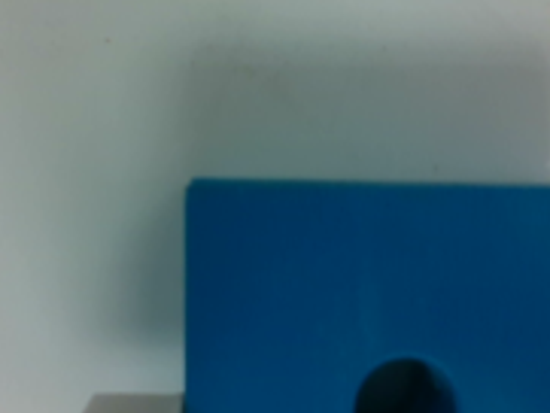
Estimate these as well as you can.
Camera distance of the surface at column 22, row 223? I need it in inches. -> approximately 6.6 in
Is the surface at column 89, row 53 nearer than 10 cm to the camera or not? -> no
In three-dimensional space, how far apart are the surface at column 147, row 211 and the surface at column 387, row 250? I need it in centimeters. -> approximately 4.7 cm
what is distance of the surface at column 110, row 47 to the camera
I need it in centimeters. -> approximately 16.6 cm
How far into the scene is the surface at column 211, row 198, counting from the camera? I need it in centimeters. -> approximately 14.3 cm
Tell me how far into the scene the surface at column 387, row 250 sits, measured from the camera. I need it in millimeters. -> approximately 145 mm
